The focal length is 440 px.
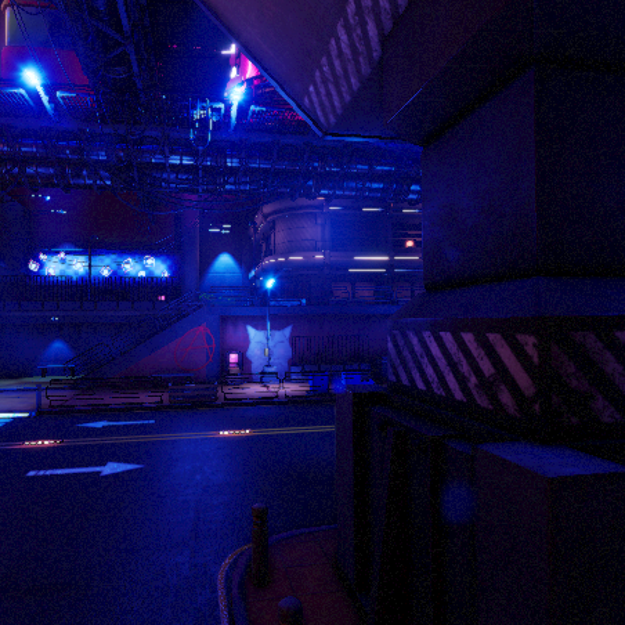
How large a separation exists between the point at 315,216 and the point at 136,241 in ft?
52.9

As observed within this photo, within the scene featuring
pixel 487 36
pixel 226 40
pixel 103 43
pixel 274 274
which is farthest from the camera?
pixel 274 274

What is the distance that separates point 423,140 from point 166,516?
317 inches

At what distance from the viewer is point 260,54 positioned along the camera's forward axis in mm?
8400

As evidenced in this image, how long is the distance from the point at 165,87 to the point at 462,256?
2877cm

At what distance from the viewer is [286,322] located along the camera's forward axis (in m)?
27.5

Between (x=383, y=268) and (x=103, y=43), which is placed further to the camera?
(x=383, y=268)

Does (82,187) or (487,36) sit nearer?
(487,36)

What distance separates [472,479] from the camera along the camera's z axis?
3.44 metres

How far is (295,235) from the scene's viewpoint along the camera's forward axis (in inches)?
1357

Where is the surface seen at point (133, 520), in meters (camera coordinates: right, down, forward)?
(-3.52, 4.06, 8.29)

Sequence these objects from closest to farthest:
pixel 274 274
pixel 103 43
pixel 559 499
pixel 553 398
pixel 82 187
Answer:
1. pixel 559 499
2. pixel 553 398
3. pixel 103 43
4. pixel 82 187
5. pixel 274 274

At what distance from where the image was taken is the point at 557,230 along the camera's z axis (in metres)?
4.18

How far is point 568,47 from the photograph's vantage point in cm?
412

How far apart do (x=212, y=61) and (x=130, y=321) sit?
17671mm

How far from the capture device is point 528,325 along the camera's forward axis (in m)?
3.63

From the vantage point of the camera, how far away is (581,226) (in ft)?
13.9

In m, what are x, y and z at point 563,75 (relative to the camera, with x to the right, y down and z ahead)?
(2.22, -2.12, 4.23)

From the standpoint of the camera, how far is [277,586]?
6019 mm

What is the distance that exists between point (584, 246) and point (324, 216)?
30828 mm

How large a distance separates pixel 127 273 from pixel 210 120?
23.1 meters

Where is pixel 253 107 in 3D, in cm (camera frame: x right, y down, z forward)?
(-247, -835, 1793)

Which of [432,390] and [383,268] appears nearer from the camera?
[432,390]
